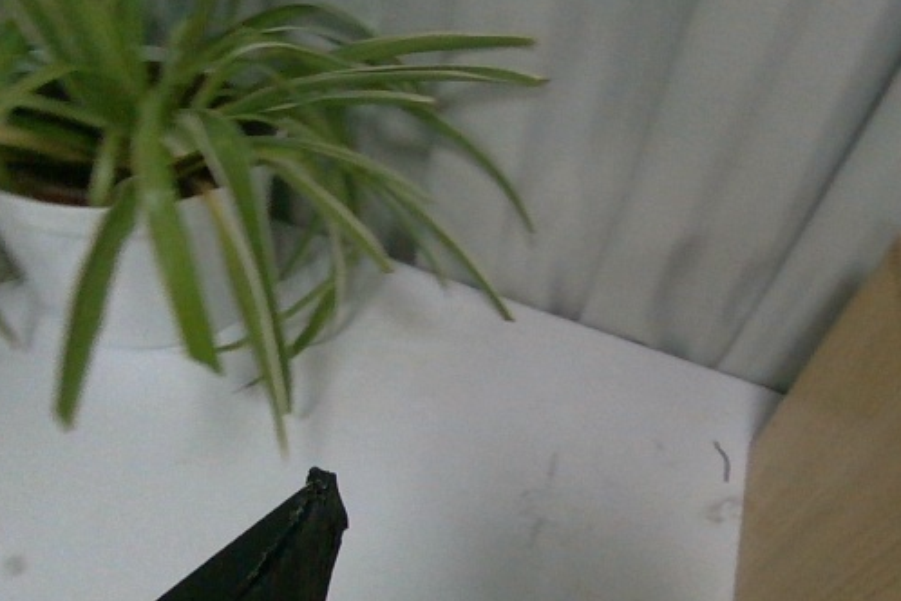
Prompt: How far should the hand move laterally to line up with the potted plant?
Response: 10.6 in to the left, more or less.

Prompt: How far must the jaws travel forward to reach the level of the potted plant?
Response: That'd be 13.3 in.

